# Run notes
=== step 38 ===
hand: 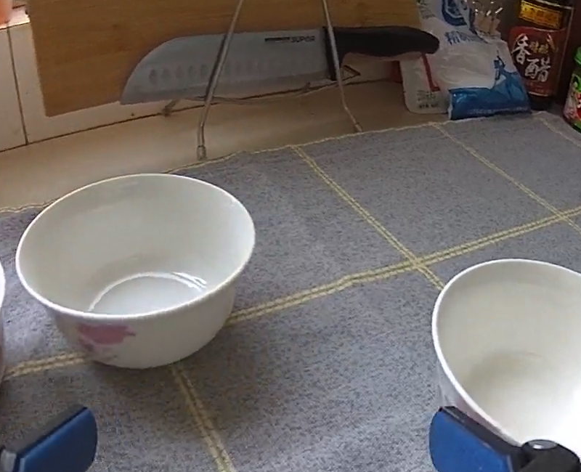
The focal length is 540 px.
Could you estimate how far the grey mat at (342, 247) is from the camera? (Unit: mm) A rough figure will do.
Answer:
Looks like 331 mm.
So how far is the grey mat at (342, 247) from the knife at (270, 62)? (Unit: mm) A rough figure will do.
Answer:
About 178 mm.
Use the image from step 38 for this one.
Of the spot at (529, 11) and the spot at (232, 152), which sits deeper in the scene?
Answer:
The spot at (529, 11) is farther.
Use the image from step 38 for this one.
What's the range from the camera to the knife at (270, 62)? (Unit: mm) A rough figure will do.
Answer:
The camera is 421 mm from the knife at (270, 62).
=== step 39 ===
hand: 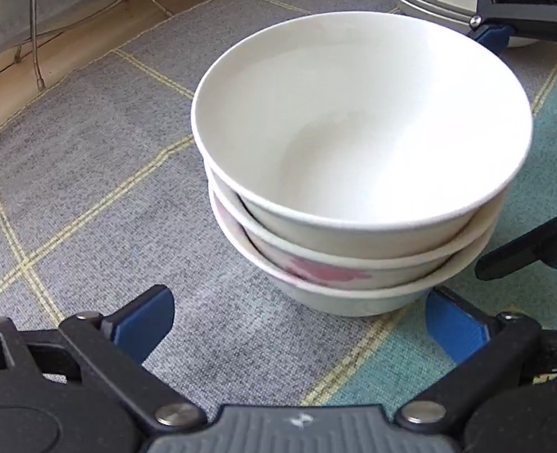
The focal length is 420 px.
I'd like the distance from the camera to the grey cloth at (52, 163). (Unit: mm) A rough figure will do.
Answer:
253 mm or so.
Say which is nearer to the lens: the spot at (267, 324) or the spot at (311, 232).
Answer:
Should be the spot at (311, 232).
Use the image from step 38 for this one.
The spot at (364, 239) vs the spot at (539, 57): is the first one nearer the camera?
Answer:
Yes
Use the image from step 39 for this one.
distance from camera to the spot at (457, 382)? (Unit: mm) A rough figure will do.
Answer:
It's about 69 mm away.
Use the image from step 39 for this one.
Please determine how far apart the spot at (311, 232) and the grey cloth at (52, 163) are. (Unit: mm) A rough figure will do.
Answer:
My estimate is 223 mm.
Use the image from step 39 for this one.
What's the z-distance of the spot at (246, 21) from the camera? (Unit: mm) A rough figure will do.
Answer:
347 mm.
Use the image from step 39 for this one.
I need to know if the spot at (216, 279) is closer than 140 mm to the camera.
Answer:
No
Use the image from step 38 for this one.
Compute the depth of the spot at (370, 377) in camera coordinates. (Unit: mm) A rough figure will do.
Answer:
It's about 248 mm away.
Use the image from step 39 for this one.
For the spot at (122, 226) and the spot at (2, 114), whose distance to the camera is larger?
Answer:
The spot at (2, 114), I'd say.
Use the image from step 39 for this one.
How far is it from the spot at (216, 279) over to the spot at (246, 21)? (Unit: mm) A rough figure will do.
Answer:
Roughly 258 mm in a straight line.
